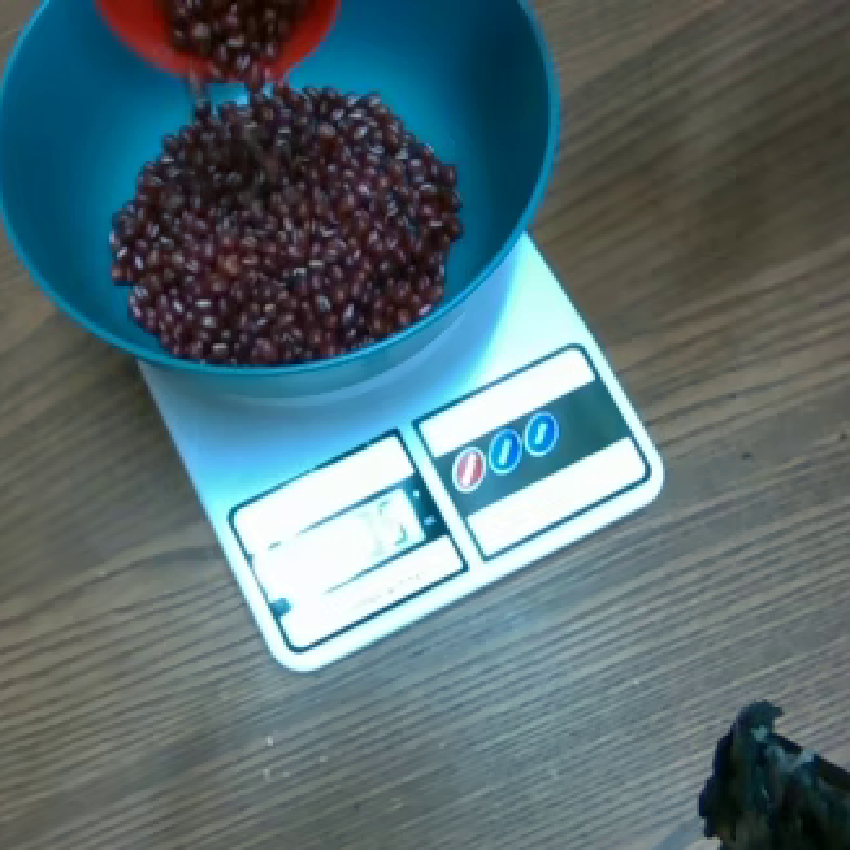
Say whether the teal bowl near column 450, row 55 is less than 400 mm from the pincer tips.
yes
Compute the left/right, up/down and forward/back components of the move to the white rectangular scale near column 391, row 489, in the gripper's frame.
right: 25 mm, down: 64 mm, forward: 193 mm
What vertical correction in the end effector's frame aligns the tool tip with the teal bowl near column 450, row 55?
up: 73 mm
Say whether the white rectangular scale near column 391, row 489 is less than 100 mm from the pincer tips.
no
